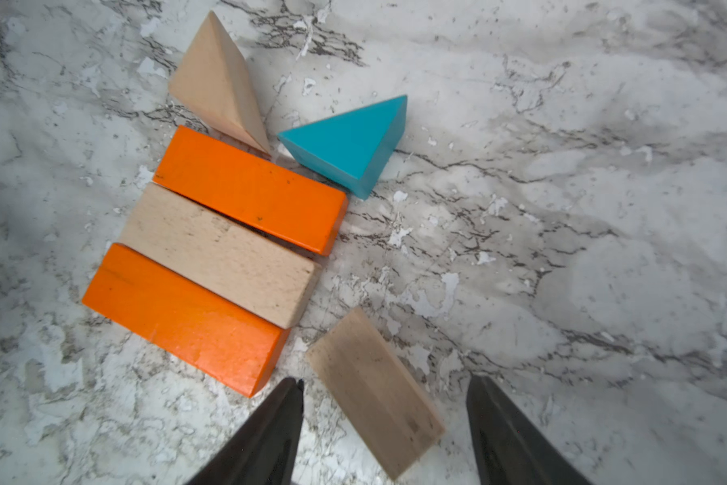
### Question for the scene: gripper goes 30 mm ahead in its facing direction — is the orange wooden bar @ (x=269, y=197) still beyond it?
yes

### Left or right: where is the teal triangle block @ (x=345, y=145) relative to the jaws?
Pretty sure it's left.

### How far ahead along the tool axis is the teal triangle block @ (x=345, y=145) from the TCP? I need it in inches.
Roughly 2.0 in ahead of the tips.

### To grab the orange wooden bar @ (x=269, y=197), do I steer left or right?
For the orange wooden bar @ (x=269, y=197), it's left.

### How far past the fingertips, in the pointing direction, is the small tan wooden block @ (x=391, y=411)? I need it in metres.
About 0.006 m, forward only.

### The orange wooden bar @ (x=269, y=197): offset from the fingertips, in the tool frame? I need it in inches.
Move the gripper 1.9 in left, 2.0 in up and 2.1 in forward.

